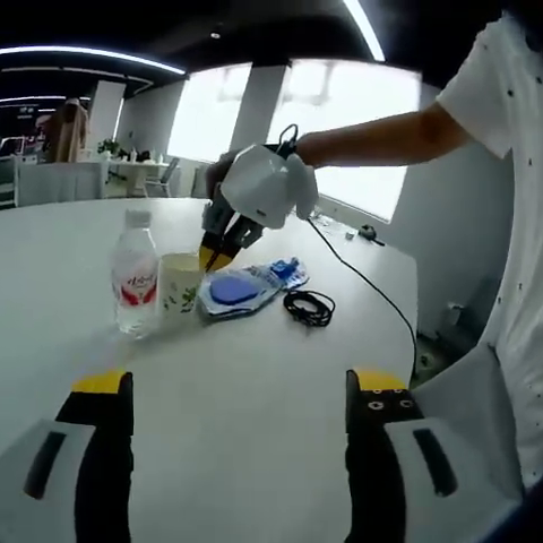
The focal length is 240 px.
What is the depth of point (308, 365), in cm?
33.5
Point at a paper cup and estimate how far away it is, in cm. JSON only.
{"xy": [179, 272], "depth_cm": 29.8}
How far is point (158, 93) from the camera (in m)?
4.09
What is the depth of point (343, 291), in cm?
62.0
